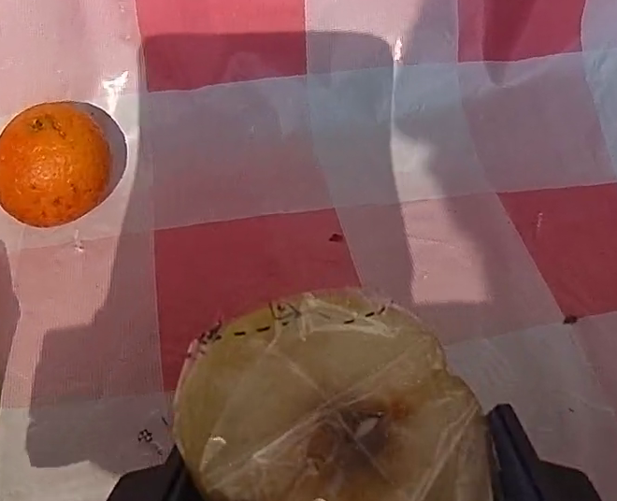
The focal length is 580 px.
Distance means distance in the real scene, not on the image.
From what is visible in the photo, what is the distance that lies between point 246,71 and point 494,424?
13.9cm

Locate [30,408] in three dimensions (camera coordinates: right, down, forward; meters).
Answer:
(-0.070, 0.039, 0.129)

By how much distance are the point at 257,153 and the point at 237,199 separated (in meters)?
0.020

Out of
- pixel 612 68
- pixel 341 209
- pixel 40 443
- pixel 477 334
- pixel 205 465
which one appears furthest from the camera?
pixel 612 68

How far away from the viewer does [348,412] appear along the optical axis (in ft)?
0.311

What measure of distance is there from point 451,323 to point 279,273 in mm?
49

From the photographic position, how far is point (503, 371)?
14.2 cm

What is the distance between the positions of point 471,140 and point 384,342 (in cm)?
11.8

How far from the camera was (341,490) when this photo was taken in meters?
0.086

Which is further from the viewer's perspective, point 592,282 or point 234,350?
point 592,282

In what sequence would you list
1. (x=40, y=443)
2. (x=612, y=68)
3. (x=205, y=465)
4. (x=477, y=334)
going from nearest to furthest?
(x=205, y=465)
(x=40, y=443)
(x=477, y=334)
(x=612, y=68)

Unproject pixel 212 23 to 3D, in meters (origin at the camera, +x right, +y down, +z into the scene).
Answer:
(-0.032, -0.073, 0.175)

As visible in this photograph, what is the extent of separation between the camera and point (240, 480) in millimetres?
85

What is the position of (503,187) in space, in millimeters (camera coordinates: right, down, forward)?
(67, -22, 192)

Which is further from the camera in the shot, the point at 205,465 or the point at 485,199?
the point at 485,199

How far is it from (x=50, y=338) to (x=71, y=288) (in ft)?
0.057

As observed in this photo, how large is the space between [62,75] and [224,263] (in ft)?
0.269

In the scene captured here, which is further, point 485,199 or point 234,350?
point 485,199

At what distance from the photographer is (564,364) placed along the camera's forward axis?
0.144m

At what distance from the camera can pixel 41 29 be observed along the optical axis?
0.514ft

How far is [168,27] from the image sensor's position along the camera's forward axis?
17.2cm

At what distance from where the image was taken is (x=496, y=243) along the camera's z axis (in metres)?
0.174

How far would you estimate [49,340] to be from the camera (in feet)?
0.470
